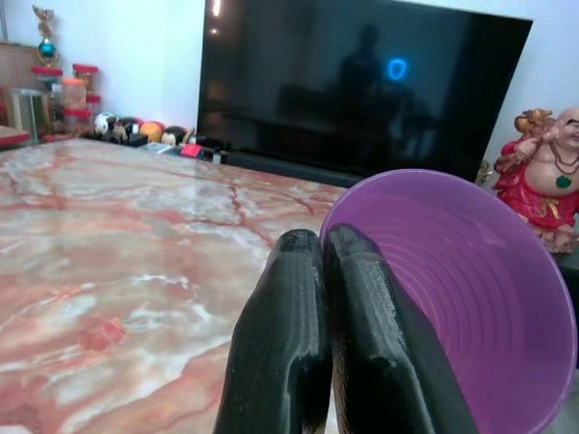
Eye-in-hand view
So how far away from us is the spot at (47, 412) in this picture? 25.8 cm
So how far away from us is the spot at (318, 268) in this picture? 7.4 cm
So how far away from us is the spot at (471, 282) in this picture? 12.8 cm
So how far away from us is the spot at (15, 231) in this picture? 47.4 cm
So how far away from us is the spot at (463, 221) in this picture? 12.5 cm
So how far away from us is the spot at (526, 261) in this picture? 11.4 cm
